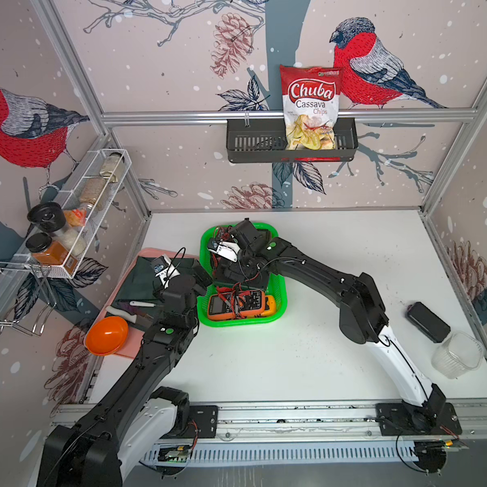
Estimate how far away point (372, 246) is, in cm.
111.0
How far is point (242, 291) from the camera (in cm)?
90.1
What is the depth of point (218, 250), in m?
0.818
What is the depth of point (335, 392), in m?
0.816
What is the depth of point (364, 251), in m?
1.102
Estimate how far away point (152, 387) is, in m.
0.523
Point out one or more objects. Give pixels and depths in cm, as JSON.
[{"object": "orange black multimeter", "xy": [240, 303], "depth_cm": 86.4}, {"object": "yellow multimeter", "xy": [270, 310], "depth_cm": 89.6}]
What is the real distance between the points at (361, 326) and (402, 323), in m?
0.431
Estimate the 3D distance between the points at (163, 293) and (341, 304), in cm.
43.1
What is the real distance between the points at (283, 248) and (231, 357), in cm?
38.2
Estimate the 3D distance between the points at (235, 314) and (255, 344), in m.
0.125
